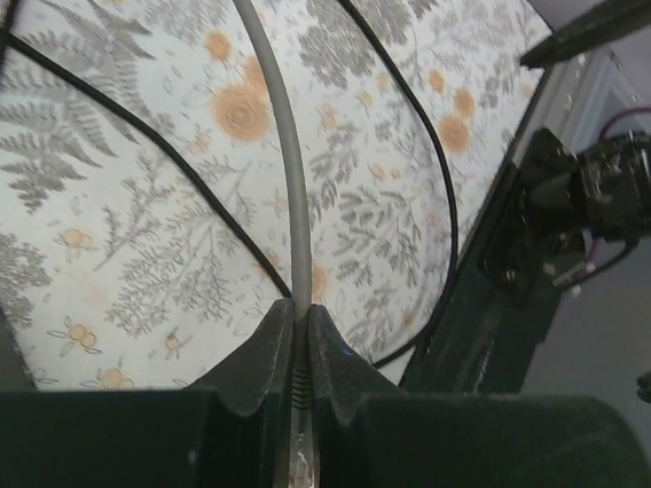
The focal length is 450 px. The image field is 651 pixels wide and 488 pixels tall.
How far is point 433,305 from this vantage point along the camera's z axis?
1.343ft

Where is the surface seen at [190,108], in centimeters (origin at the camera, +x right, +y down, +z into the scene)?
(-10.0, -10.0, 33.1)

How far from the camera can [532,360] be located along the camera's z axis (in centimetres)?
46.0

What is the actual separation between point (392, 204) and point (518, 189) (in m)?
0.159

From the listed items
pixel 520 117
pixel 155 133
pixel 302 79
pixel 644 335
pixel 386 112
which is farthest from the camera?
pixel 644 335

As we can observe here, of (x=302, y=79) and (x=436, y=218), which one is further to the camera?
(x=436, y=218)

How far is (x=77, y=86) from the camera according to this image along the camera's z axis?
292 millimetres

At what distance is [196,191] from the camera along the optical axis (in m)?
0.323

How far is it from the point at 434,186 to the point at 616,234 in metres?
0.156

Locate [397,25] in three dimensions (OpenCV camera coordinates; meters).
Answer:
(0.069, -0.211, 0.443)

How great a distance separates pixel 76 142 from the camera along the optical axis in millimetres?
290

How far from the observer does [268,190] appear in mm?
350

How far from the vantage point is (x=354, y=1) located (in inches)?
16.61

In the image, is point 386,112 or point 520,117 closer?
point 386,112

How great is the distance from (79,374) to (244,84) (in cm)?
24.1

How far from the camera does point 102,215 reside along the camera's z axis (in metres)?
0.290

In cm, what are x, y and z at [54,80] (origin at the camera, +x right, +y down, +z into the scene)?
(-17.9, -10.8, 28.9)

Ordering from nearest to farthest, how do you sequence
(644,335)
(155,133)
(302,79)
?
(155,133) < (302,79) < (644,335)

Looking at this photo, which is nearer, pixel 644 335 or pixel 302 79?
pixel 302 79

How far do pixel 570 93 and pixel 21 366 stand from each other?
621 millimetres

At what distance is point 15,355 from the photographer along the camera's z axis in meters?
0.235

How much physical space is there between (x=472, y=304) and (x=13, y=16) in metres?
0.425

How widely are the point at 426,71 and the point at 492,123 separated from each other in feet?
0.306
